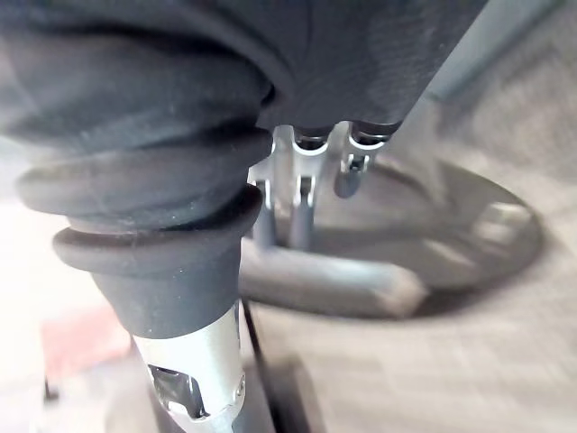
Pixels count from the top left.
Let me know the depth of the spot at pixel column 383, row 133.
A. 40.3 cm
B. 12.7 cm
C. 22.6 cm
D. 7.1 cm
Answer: B. 12.7 cm
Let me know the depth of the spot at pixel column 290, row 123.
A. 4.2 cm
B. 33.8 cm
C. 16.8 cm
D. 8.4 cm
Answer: D. 8.4 cm
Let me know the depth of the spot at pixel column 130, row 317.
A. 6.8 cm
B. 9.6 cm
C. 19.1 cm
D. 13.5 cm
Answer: A. 6.8 cm
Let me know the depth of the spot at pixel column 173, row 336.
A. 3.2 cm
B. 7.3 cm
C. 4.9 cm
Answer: B. 7.3 cm
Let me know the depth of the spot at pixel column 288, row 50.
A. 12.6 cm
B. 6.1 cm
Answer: B. 6.1 cm
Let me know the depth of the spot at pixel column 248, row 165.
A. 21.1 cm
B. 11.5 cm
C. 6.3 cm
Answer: C. 6.3 cm
